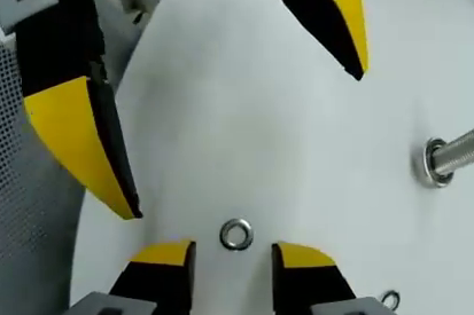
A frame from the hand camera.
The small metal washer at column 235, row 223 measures 0.8 in across.
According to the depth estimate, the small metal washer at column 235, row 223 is 5.3 in from the camera.
